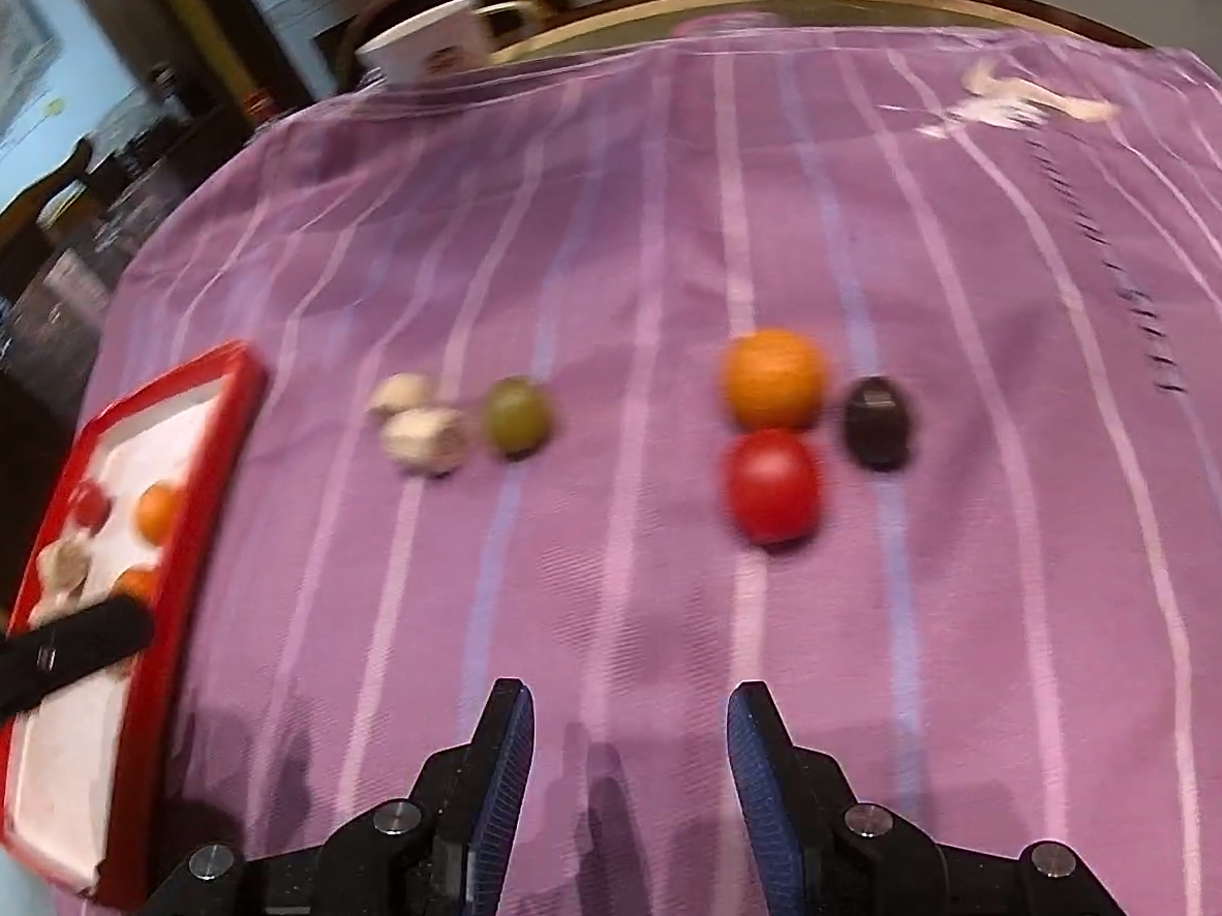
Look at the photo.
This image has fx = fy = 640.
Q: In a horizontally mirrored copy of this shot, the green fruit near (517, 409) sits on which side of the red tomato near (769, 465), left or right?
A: right
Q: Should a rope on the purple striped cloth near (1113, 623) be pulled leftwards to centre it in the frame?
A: yes
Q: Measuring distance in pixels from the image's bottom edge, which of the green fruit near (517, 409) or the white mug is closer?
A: the green fruit
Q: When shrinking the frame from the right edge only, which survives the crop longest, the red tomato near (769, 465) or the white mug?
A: the white mug
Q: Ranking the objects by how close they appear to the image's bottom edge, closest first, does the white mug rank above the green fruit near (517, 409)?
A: no
